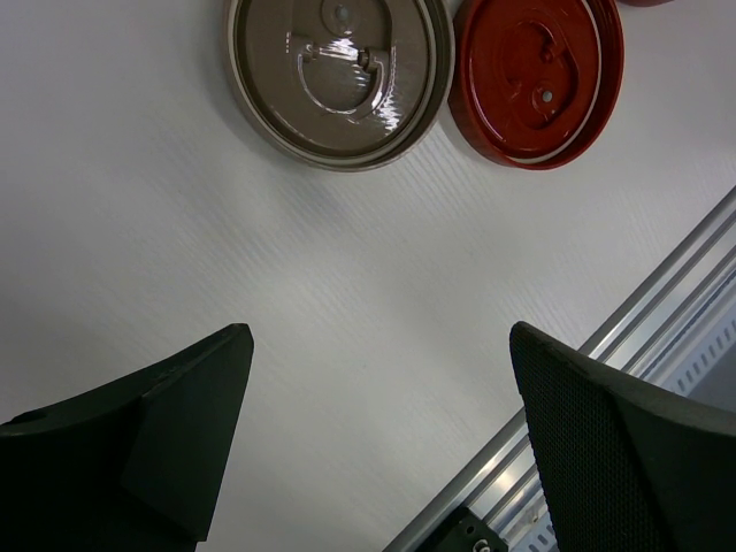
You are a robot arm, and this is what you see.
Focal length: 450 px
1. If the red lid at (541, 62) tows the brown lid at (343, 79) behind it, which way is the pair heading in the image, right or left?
right
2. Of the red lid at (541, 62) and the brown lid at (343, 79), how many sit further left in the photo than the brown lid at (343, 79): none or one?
none
